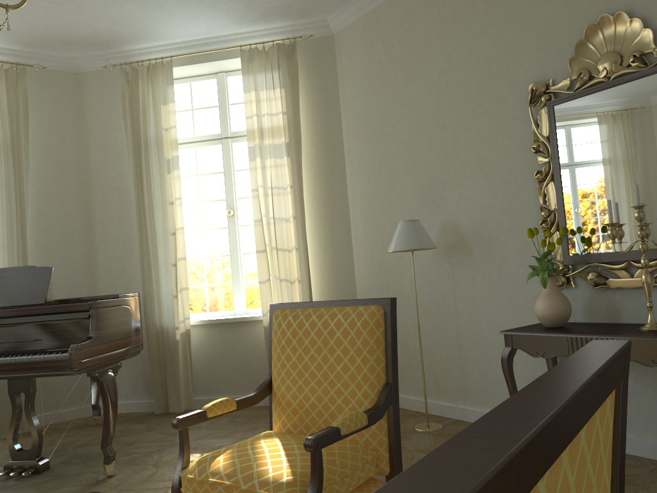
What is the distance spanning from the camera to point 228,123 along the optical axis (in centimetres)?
592

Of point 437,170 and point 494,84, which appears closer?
point 494,84

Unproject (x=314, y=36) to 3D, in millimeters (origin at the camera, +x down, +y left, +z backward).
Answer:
(-2025, 133, -5501)

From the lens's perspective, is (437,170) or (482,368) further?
(437,170)

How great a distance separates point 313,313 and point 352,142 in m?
3.17

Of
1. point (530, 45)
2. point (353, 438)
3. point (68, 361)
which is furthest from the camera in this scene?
point (530, 45)

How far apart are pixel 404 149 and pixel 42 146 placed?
3574mm

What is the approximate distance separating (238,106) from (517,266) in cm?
341

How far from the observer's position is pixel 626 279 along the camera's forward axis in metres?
3.28

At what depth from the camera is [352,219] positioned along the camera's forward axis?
536 cm

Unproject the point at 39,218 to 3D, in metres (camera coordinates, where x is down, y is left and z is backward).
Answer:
(-0.27, 2.82, -5.55)

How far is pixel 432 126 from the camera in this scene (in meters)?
4.50

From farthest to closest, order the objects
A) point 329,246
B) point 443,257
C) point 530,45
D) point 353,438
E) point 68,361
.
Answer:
point 329,246 > point 443,257 > point 530,45 > point 68,361 > point 353,438

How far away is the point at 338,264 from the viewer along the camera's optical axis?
539 centimetres

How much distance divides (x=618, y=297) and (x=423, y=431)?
1.66 meters

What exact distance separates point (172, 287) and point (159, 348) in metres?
0.63

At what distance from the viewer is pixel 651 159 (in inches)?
124

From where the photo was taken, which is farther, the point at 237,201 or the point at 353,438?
the point at 237,201

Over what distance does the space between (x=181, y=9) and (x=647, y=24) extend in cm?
364

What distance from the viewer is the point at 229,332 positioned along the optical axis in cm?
554

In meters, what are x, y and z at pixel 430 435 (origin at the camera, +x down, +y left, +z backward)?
(1.34, -0.73, -4.04)

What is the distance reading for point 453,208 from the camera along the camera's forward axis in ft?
14.3

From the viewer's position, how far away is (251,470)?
1.92 m
